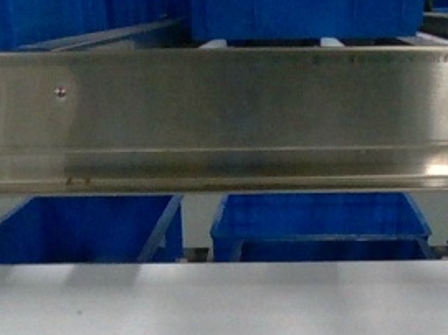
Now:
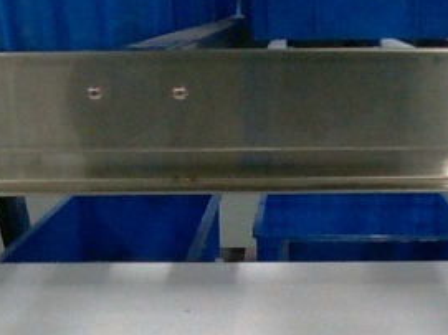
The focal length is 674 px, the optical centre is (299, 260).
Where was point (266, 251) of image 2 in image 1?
[221, 252]
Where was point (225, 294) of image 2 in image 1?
[122, 295]
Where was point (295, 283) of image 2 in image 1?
[194, 283]
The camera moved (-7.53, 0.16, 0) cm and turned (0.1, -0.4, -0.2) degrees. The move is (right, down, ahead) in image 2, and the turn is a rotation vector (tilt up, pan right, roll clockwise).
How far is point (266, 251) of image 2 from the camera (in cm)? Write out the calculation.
Match in image 1: (221, 252)
Lens distortion: small
Without the rotation = (221, 252) rotated by (-0.1, 0.4, 0.2) degrees = (226, 253)
Shift in x = 226 − 266 = -40 px
Pixels from centre = 226 − 299 = -73 px
Depth = (focal length × move right − pixels from centre × move ahead) ÷ shift = (674 × (-7.53) − (-73) × 0) ÷ (-40) = (-5075.22 − 0) ÷ (-40) = -5075.22 ÷ (-40) = 126.9 cm
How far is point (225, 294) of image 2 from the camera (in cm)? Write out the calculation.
Match in image 1: (122, 295)
Lens distortion: small
Without the rotation = (122, 295) rotated by (-0.1, 0.4, 0.2) degrees = (127, 296)
Shift in x = 127 − 225 = -98 px
Pixels from centre = 127 − 299 = -172 px
Depth = (focal length × move right − pixels from centre × move ahead) ÷ shift = (674 × (-7.53) − (-172) × 0) ÷ (-98) = (-5075.22 − 0) ÷ (-98) = -5075.22 ÷ (-98) = 51.8 cm
